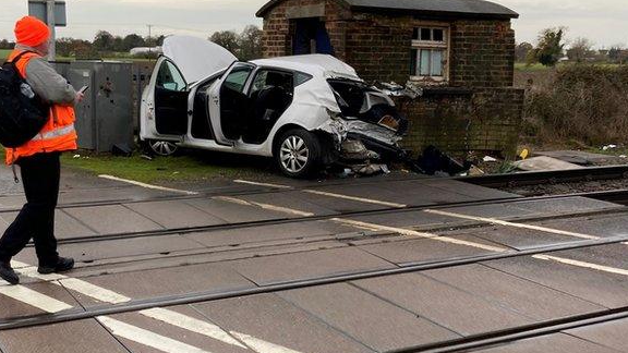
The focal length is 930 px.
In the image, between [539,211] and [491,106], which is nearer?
[539,211]

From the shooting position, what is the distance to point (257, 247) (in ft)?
27.9

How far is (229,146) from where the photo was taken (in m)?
13.6

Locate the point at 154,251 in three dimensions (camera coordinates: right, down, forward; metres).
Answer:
(-1.43, 0.67, 8.23)

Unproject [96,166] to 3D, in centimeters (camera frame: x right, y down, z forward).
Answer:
(-317, -15, 1340)

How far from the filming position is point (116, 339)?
5.86m

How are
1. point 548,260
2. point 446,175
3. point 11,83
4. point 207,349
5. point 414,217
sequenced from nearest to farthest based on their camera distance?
point 207,349 → point 11,83 → point 548,260 → point 414,217 → point 446,175

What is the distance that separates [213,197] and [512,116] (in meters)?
7.55

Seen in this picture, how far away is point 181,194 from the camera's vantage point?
1125 cm

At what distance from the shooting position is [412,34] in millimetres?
16755

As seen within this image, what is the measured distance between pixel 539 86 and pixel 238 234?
1548cm

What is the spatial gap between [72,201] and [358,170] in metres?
4.54

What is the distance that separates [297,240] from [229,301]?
2199 mm

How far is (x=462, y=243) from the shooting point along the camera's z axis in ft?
29.8

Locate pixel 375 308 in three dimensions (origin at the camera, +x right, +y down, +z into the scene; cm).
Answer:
(45, 97, 676)

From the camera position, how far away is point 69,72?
14796 mm

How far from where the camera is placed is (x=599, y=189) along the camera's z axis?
13.4 metres

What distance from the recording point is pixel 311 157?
41.5 ft

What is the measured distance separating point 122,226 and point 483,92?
9061mm

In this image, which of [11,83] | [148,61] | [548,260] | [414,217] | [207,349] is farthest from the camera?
[148,61]

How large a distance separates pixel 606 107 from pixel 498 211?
40.9ft
